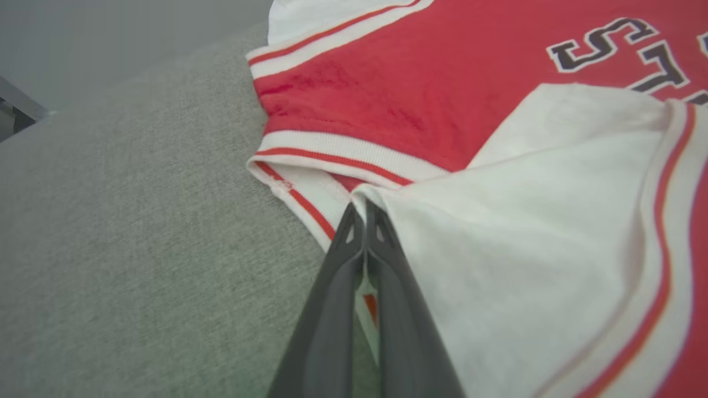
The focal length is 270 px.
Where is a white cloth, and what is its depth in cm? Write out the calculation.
Pixel: (529, 241)
Edges: (504, 122), (626, 342)
Size in pixels = √((626 − 504)² + (342 − 122)²) = 252 px
Real size ≈ 8.7 cm
Distance = focal length × real size / size in pixels = 270 × 8.7 / 252 = 9.3 cm
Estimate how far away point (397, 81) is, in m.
0.134
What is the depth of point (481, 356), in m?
0.079
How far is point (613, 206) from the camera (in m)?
0.091
